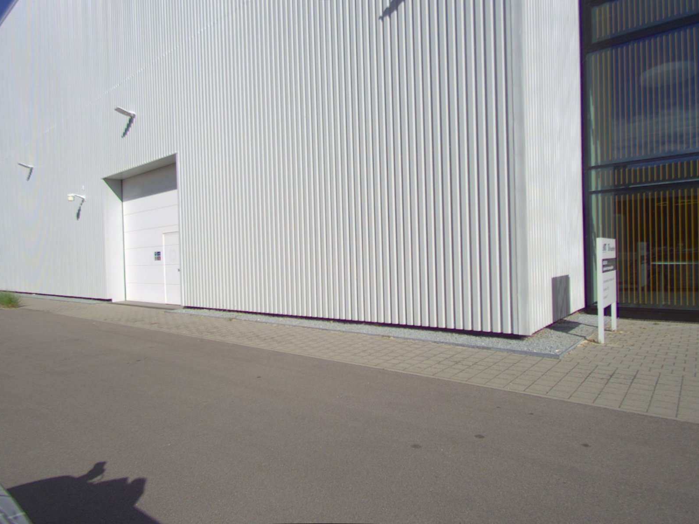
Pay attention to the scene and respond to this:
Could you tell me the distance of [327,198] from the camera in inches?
340

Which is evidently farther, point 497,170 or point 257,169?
point 257,169

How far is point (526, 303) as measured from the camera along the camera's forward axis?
6.34 metres

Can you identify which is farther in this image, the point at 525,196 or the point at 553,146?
the point at 553,146

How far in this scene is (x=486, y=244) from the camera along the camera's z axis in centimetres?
668

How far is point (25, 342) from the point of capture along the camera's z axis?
26.9 feet

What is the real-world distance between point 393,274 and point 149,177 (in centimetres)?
1043

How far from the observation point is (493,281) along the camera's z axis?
21.9 ft

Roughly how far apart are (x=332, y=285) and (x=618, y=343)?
15.6 ft

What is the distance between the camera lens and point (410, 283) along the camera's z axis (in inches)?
296

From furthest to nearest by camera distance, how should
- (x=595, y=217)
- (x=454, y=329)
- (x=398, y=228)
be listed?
(x=595, y=217)
(x=398, y=228)
(x=454, y=329)

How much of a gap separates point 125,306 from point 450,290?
11430mm

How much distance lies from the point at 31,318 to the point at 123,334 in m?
5.74

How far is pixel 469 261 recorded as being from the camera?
686 centimetres

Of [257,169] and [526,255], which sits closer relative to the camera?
[526,255]

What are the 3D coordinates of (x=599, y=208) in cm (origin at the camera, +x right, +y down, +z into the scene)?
(509, -106, 919)

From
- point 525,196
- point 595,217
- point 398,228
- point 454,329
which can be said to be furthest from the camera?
point 595,217

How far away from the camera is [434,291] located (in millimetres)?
7249

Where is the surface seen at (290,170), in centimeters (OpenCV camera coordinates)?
(-126, -189, 924)

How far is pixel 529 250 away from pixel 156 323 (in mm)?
7943

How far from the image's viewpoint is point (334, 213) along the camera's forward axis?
8.52m

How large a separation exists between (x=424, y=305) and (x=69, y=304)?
1426 centimetres

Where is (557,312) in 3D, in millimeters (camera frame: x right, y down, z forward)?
(3430, 815, 7405)
